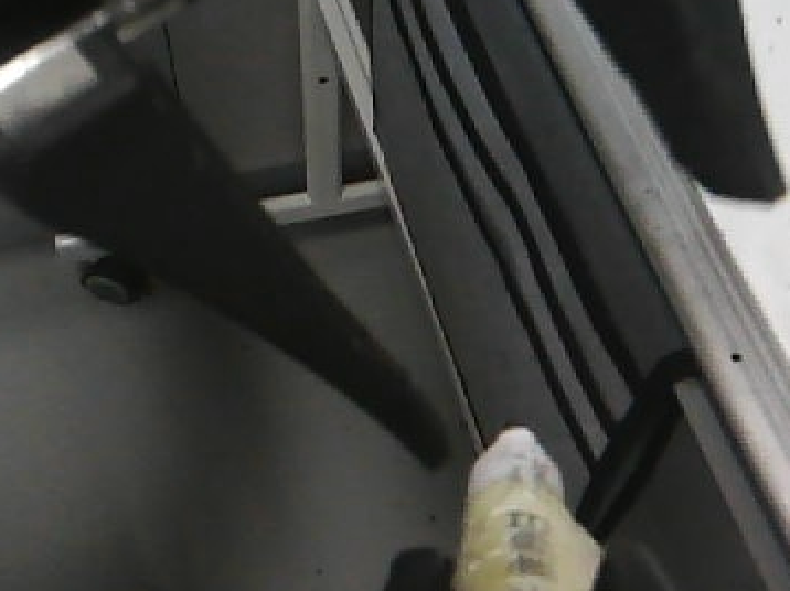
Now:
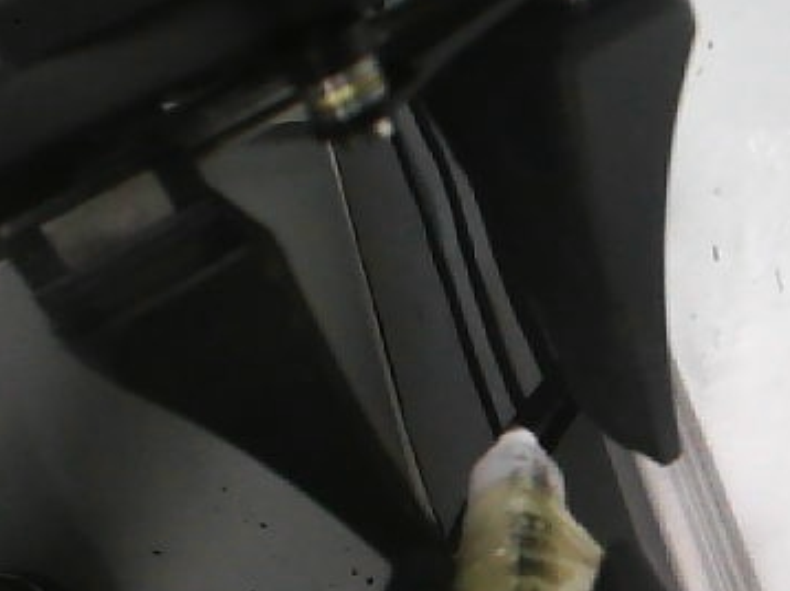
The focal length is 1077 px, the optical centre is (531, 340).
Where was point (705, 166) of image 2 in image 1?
[785, 136]
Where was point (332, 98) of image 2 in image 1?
moved
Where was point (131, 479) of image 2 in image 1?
[229, 568]
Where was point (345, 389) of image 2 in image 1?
moved
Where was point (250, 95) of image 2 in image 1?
moved
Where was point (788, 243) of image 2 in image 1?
out of view
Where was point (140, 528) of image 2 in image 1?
out of view
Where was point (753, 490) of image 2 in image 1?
out of view
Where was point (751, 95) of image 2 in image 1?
out of view
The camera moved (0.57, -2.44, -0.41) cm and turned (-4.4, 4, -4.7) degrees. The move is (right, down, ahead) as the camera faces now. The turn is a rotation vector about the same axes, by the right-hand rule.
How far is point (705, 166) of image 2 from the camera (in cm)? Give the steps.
Match in image 1: (785, 136)
Lens distortion: small
Corrected for the turn = (785, 136) rotated by (4.4, -4, 4.7) degrees = (730, 71)
Parallax in y = 71 - 166 = -95 px
Pixels from centre = 71 - 340 = -269 px
Depth = (focal length * move down - pixels from centre * move ahead) / parallax = (1077 * (-2.44) - (-269) * (-0.41)) / (-95) = (-2627.88 - 110.29) / (-95) = -2738.17 / (-95) = 28.8 cm
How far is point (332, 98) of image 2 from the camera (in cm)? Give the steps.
Match in image 1: it moved, so can't triangulate
Depth by eye ≈ 11.3 cm
